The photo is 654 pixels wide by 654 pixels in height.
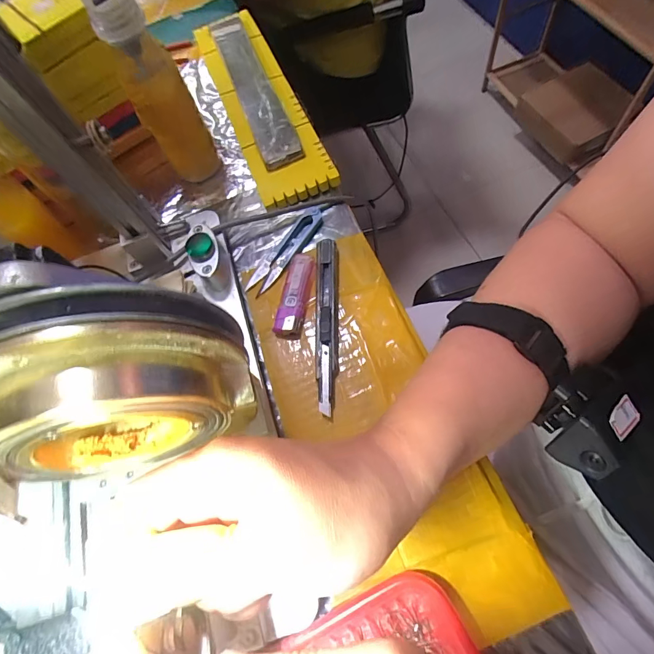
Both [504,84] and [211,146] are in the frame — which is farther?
[504,84]

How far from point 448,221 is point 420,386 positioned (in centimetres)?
125.1

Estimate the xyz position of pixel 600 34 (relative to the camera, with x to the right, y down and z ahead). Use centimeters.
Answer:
(81.6, -87.1, 116.9)

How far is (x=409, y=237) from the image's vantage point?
1.33m

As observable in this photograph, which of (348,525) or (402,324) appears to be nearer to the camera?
(348,525)

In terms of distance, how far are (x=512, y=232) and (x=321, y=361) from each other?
1324 mm

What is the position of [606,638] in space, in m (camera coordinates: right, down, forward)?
(0.243, 0.270, 0.341)

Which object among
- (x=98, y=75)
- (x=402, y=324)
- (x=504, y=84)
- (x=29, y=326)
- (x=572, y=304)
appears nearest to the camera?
(x=29, y=326)

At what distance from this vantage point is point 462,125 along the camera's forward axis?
158.7 centimetres

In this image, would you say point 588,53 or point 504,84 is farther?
point 504,84

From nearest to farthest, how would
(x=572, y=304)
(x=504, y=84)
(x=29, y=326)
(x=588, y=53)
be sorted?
(x=29, y=326)
(x=572, y=304)
(x=588, y=53)
(x=504, y=84)

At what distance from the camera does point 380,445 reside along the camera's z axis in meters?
0.18

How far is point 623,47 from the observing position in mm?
1154

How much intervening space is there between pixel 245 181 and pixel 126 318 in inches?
13.04

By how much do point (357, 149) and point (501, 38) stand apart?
0.75 m

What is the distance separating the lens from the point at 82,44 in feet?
1.14

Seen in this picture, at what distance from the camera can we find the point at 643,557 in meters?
0.32

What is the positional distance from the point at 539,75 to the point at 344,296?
5.537ft

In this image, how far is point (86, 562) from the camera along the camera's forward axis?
0.793 ft

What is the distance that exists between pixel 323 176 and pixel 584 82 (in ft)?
4.18

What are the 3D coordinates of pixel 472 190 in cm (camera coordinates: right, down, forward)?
(48.7, -45.6, 131.6)

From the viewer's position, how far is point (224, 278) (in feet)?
1.15

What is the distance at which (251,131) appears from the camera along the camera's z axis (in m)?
0.44
